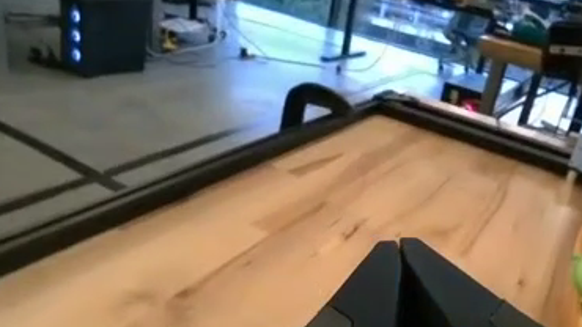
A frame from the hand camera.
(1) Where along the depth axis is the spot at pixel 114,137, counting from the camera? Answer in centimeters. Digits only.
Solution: 268.9
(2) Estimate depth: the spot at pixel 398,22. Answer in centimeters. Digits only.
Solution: 501.8
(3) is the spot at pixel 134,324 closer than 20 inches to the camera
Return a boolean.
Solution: True
